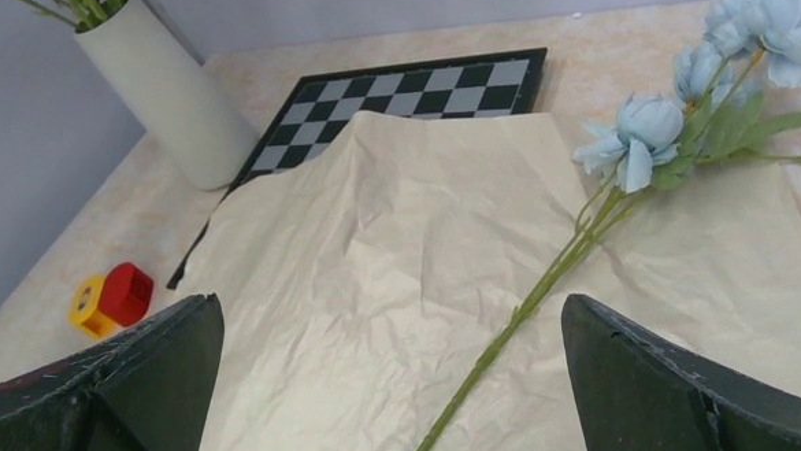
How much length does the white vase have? I make the white vase about 20.0 centimetres.
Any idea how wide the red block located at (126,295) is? About 5.3 centimetres, judging by the image.
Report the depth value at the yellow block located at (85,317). I'd estimate 59.1 centimetres.
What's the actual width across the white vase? 8.3 centimetres or so.
